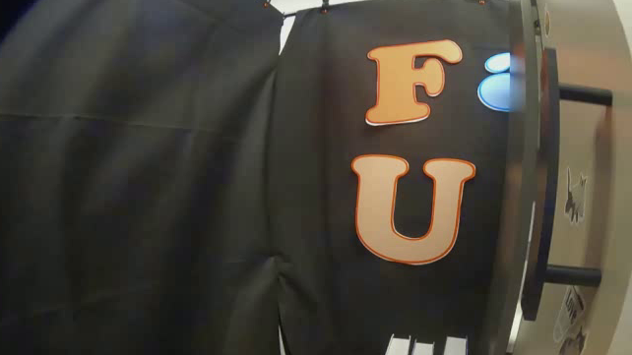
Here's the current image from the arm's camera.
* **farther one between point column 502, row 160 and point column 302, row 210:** Point column 302, row 210.
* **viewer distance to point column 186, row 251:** 26.2 in.
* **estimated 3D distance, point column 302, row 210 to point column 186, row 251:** 13.5 in.
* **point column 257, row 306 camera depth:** 30.4 in.
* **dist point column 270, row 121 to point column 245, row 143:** 4.9 in.
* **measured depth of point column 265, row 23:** 37.2 in.
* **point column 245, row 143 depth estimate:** 33.1 in.
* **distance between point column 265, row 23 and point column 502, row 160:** 35.0 in.
